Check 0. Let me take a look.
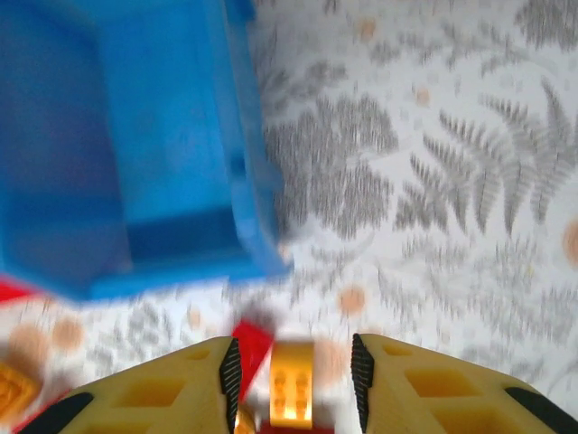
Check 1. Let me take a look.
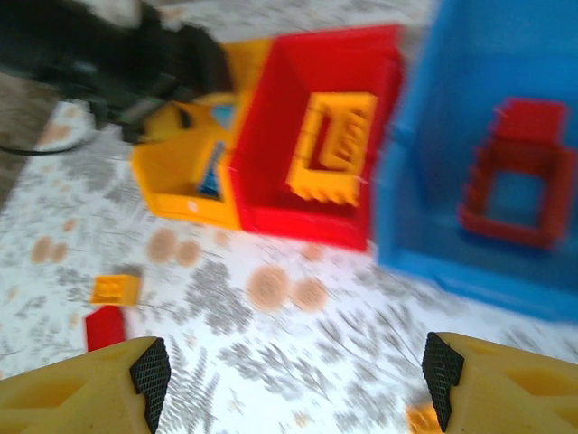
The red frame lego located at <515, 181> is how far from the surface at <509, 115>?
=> 2.0 inches.
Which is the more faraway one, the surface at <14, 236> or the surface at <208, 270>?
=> The surface at <14, 236>.
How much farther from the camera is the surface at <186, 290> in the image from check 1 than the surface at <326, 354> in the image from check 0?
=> 3.5 inches.
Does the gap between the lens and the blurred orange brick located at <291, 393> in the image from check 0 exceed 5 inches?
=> Yes.
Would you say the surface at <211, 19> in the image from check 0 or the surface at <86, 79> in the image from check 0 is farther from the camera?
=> The surface at <86, 79> in the image from check 0.
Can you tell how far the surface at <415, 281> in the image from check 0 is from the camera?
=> 10.4 inches.
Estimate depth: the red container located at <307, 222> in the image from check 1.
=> 11.3 inches.
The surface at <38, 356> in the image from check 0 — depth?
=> 12.2 inches.
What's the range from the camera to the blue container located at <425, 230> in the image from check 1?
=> 11.3 inches.
